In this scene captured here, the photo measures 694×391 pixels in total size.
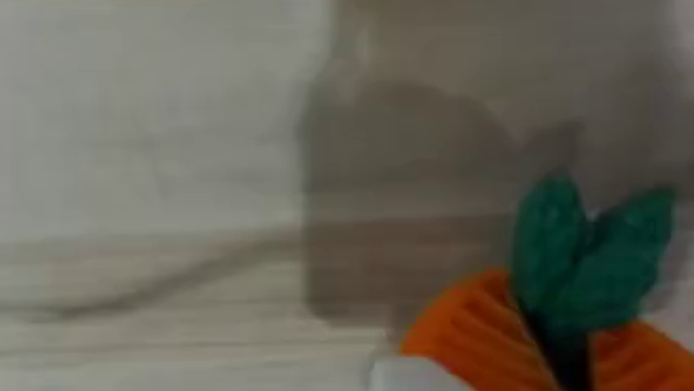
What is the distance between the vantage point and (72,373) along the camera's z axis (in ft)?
0.772

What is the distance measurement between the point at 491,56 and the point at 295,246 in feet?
0.238

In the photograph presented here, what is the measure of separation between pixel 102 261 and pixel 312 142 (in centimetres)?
6.9

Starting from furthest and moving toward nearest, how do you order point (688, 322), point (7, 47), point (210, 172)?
point (688, 322) → point (210, 172) → point (7, 47)

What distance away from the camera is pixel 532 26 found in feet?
0.589

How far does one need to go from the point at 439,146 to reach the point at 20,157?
10.5 cm

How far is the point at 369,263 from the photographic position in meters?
0.216

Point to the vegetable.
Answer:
[587, 265]

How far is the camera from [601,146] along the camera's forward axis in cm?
19.7

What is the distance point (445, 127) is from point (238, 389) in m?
0.110

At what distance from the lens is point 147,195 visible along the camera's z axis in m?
0.202

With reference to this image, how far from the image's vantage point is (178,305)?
0.222 meters

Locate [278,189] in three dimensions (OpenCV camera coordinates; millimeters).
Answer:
(-18, -1, 202)

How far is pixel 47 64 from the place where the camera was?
181 millimetres

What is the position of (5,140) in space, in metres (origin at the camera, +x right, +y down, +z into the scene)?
(-0.084, -0.013, 0.192)

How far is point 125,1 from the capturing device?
17.3 centimetres

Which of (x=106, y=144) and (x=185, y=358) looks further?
(x=185, y=358)

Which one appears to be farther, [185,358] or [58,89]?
[185,358]
